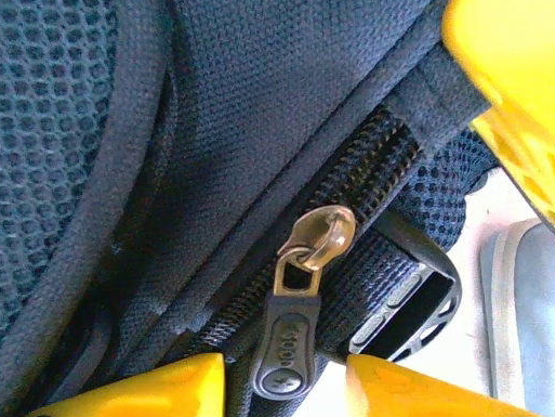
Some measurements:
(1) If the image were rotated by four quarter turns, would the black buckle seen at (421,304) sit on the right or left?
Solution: right
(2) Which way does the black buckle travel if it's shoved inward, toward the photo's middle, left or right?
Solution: left
